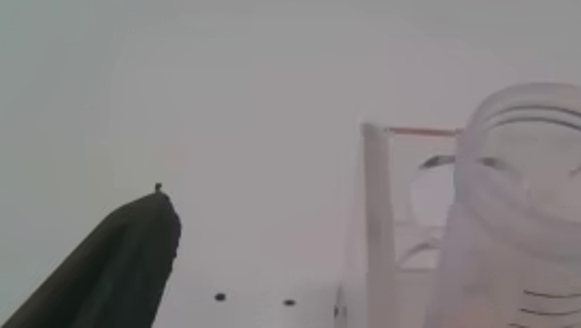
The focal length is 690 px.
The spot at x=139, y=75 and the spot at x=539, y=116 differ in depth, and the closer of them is the spot at x=539, y=116.
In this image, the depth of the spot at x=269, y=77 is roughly 0.276 m.
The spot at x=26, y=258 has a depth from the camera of 0.218 m.
